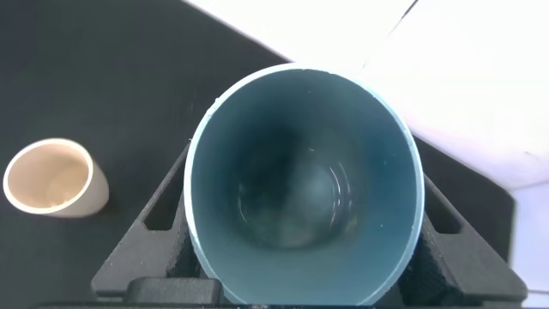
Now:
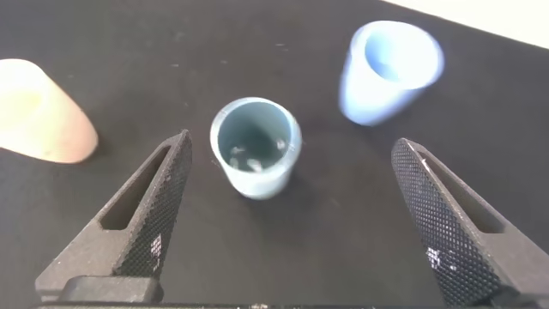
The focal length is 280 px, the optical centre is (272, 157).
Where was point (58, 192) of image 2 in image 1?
[66, 240]
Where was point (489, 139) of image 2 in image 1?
hidden
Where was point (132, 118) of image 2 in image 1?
[141, 177]
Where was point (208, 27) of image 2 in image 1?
hidden
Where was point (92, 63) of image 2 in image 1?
[109, 120]
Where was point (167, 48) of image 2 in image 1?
[179, 117]
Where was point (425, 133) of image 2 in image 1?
hidden
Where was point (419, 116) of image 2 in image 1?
hidden
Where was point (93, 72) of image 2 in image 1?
[109, 129]
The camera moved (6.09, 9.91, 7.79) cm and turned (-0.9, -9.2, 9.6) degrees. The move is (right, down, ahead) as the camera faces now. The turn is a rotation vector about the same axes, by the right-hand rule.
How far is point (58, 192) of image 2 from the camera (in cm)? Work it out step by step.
Same point in image 1: (66, 240)
Lens distortion: small
With the camera's turn undone = (66, 240) rotated by (0.9, 9.2, -9.6) degrees = (143, 254)
Parallax in x = 143 - 58 = 85 px
Pixels from centre = 143 - 272 = -129 px
Depth = (focal length * move right - pixels from centre * move ahead) / parallax = (280 * 6.09 - (-129) * 7.79) / 85 = (1705.2 - (-1004.91)) / 85 = 2710.11 / 85 = 31.9 cm
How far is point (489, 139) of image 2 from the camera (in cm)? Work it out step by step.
Same point in image 1: hidden, so can't triangulate
Depth by eye ≈ 35.4 cm
